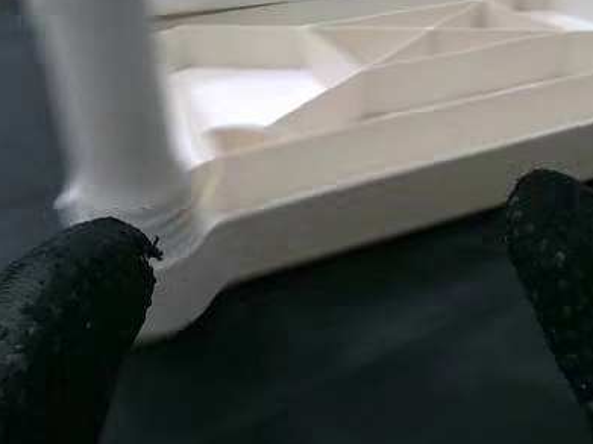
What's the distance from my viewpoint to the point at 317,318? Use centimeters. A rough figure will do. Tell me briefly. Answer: 26 cm.
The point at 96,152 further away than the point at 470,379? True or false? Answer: False.
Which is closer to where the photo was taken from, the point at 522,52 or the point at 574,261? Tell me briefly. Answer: The point at 574,261, I think.
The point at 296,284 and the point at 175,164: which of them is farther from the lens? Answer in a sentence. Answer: That would be the point at 296,284.
